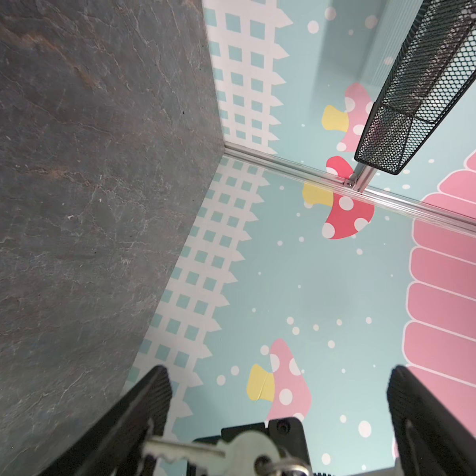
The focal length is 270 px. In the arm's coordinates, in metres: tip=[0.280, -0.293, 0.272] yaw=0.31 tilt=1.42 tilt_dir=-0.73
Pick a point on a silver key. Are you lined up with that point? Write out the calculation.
Silver key: pixel (188, 451)
Where the gripper would land, going straight down: left of the image
Gap right in the image ~ -0.016 m (as if seen from straight overhead; perspective puts the point's pixel right of the landing spot)
Gap up in the image ~ 0.017 m
Image right, in the arm's axes = (cos(yaw), sin(yaw)) = (cos(0.31), sin(0.31)) = (0.952, 0.305)
Image up, in the arm's axes = (-sin(yaw), cos(yaw)) = (-0.305, 0.952)
Move = gap right * image right + gap up * image up = -0.016 * (0.952, 0.305) + 0.017 * (-0.305, 0.952) = (-0.020, 0.011) m
Target = tip + move = (0.280, -0.293) + (-0.020, 0.011) = (0.260, -0.282) m
Length of the move = sqrt((-0.020)**2 + 0.011**2) = 0.023 m
Lined up (within 0.02 m)? 0.023 >= 0.02, so no
